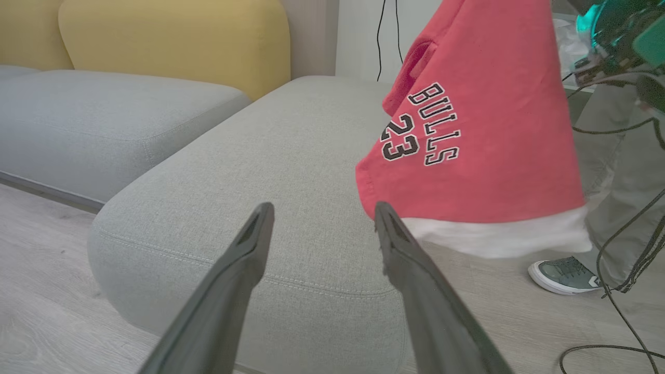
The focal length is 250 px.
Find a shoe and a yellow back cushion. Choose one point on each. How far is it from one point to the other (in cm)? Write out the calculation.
Shoe: pixel (562, 276), depth ≈ 69.1 cm
Yellow back cushion: pixel (206, 40), depth ≈ 103.6 cm
Difference across the image ≈ 145.3 cm
Depth difference = 103.6 − 69.1 = 34.5 cm
Total distance = √(difference across the image² + depth difference²) = √(145.3² + 34.5²) = 149.3 cm
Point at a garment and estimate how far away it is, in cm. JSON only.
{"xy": [603, 113], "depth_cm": 61.7}
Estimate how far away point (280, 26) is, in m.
1.077
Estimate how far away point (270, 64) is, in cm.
108.1
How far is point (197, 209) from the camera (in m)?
0.399
